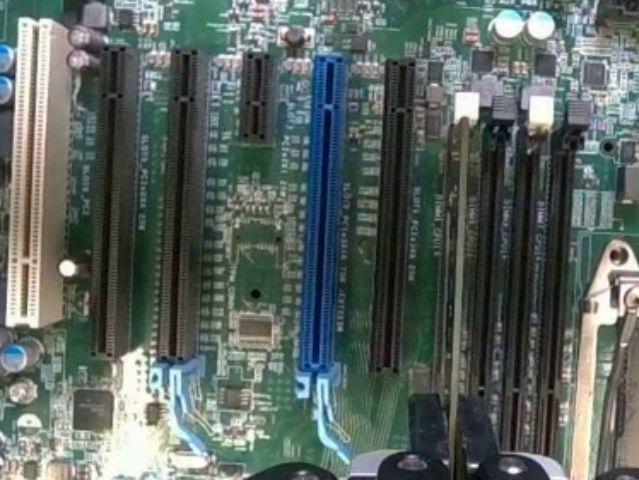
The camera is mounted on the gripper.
how far away is the motherboard at <257, 257> from the camera in this shot
Tell me briefly.
20.1 cm from the camera.
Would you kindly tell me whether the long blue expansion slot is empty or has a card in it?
It is empty.
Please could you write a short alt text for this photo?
A robot gripper holds a thin board over a green circuit board with a row of white, black and blue slots.
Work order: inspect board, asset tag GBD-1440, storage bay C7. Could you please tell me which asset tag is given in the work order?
The asset tag given in the work order is GBD-1440.
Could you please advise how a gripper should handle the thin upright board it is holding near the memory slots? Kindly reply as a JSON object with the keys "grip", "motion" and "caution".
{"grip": "Hold the board by its edges with light, even pressure", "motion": "Keep it parallel to the slots and move it straight along the line of the slot, without twisting", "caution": "Avoid touching the metal contacts and guard against static discharge"}
